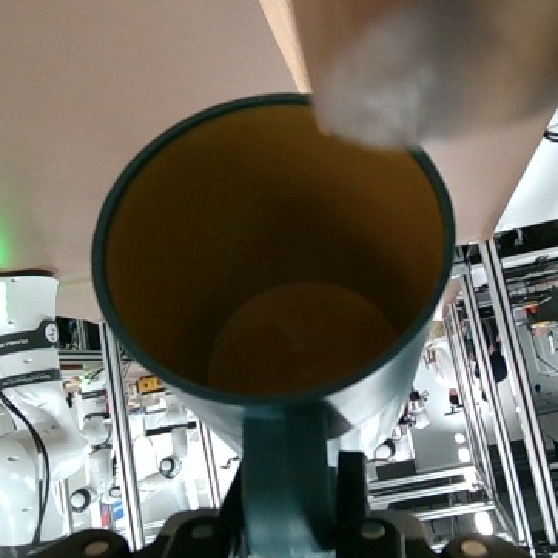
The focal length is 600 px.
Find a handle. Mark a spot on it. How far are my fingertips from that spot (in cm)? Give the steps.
Where the fingertips would meet: at (301, 506), depth ≈ 16.4 cm
Handle: at (289, 478), depth ≈ 11.8 cm
Ahead = object depth − fingertip depth = 11.8 − 16.4 = -4.6 cm
Right of the fingertips ≈ 0.0 cm
Down from the fingertips ≈ -2.3 cm
Distance = √(ahead² + right² + down²) = √((-4.6)² + 0.0² + (-2.3)²) = 5.1 cm
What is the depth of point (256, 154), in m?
0.165
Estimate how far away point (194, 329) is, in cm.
19.4
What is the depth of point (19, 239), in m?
0.930
